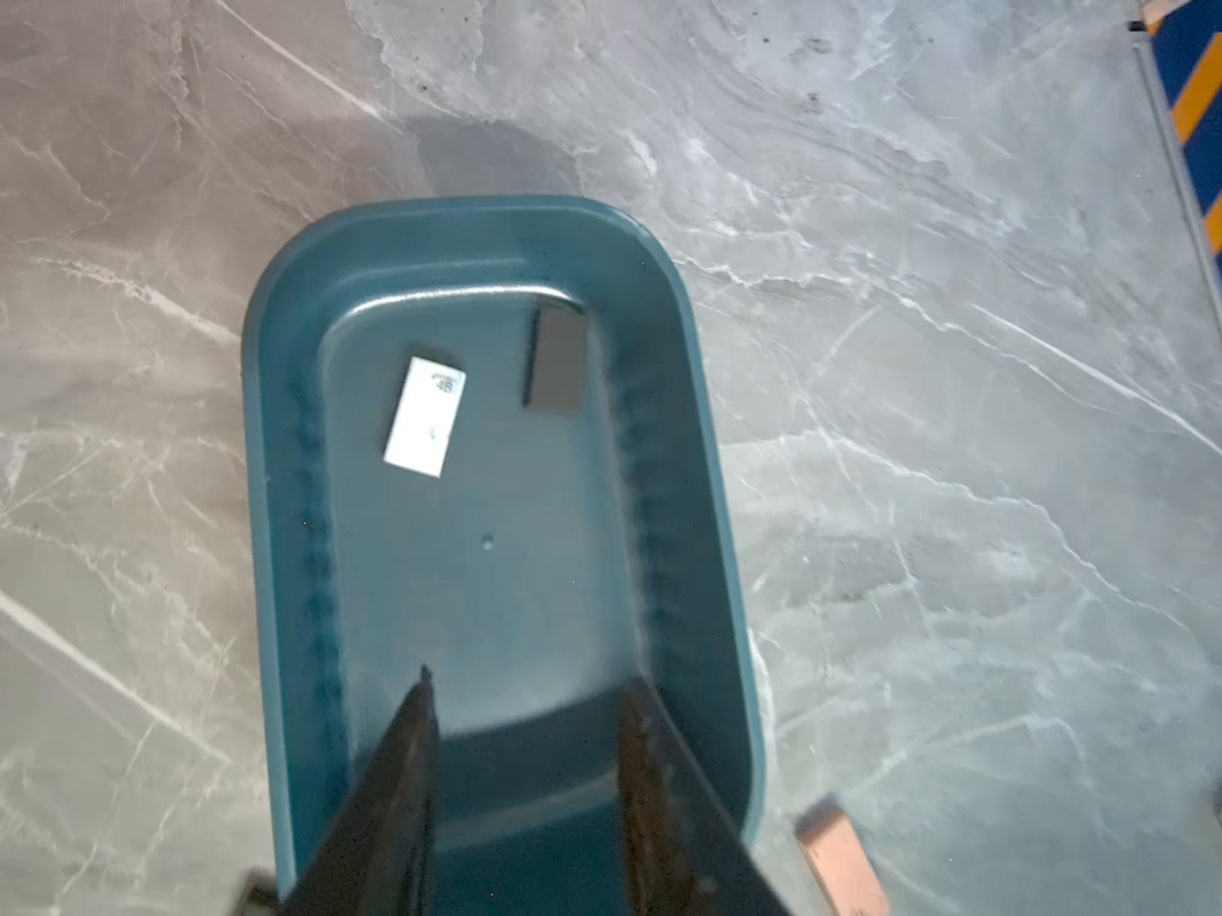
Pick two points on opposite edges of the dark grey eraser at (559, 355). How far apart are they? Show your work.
Actual span ≈ 4.7 cm
Endpoints: (553, 410), (566, 303)
Apparent span = √((566 − 553)² + (410 − 303)²) = 108 px
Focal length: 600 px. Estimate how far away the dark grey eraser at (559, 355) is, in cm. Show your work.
Depth = focal length × actual span ÷ apparent span = 600 × 4.7 ÷ 108 = 26.1 cm
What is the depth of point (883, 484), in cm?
31.8
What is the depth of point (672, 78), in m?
0.325
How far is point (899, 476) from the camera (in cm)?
32.0
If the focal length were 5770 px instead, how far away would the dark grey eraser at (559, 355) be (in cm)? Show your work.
Depth = focal length × actual span ÷ apparent span = 5770 × 4.7 ÷ 108 = 251.1 cm
